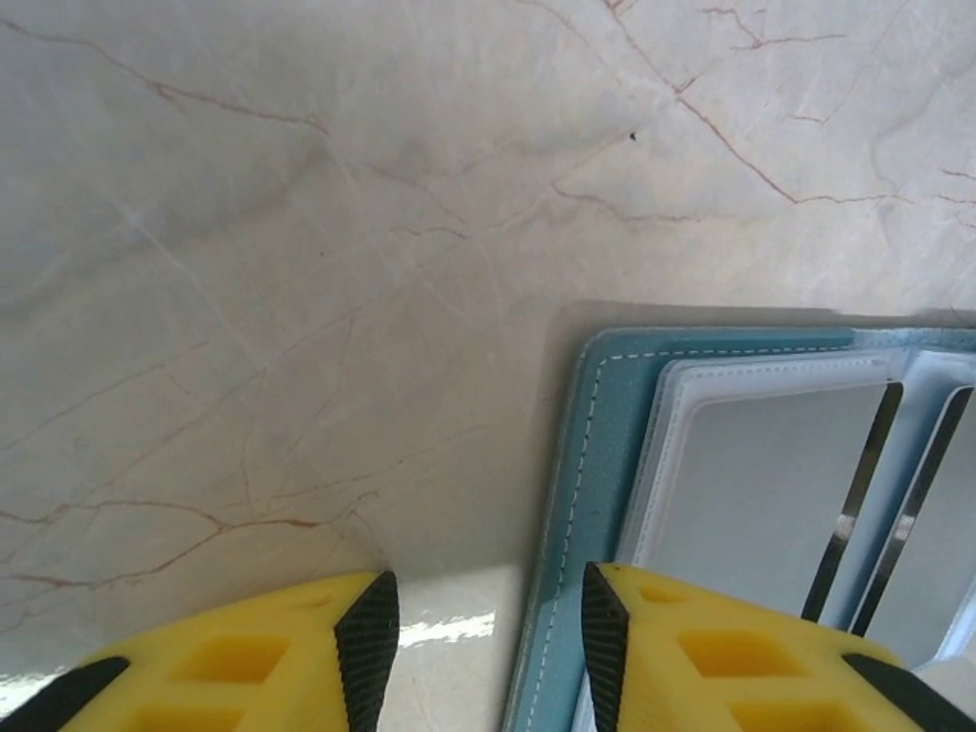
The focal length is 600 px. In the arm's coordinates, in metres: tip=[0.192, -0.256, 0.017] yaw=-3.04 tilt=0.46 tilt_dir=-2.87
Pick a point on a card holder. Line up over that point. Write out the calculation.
Card holder: at (587, 443)
Spot straight below the gripper: (472, 577)
Error right in the image ≈ 0.016 m
Error up in the image ≈ 0.023 m
Image right, in the arm's axes = (cos(yaw), sin(yaw)) = (cos(-3.04), sin(-3.04)) = (-0.995, -0.101)
Image up, in the arm's axes = (-sin(yaw), cos(yaw)) = (0.101, -0.995)
Move = error right * image right + error up * image up = 0.016 * (-0.995, -0.101) + 0.023 * (0.101, -0.995) = (-0.014, -0.025) m
Target = tip + move = (0.192, -0.256) + (-0.014, -0.025) = (0.178, -0.281) m
Length of the move = sqrt((-0.014)^2 + (-0.025)^2) = 0.029 m
Lined up to begin with (within 0.02 m)? 0.029 >= 0.02, so no
